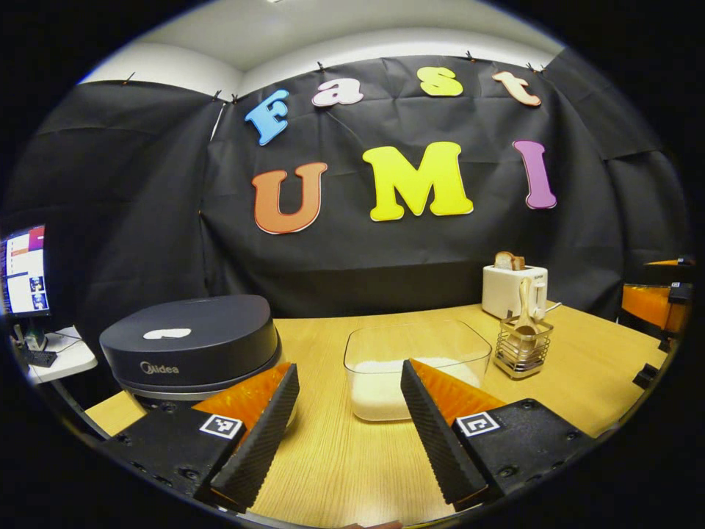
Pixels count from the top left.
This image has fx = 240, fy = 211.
**How far is the spot at pixel [510, 159] from me, looking through this camera?**
about 544mm

**Is the distance from the camera to the spot at pixel [286, 157] smaller than the distance from the camera to the spot at pixel [458, 192]?**
nope

**Nearer to camera: the spot at pixel [432, 384], or the spot at pixel [371, 413]?**
the spot at pixel [432, 384]

**Quick check: how far is the spot at pixel [252, 231] from the spot at pixel [291, 191]?**
about 223mm

**i need the depth for the spot at pixel [291, 191]**
about 790mm

**Where along the depth axis is the spot at pixel [252, 231], counting from the camera?**
about 799mm

**Q: distance between the spot at pixel [286, 157] and the spot at pixel [458, 192]?**
about 656mm

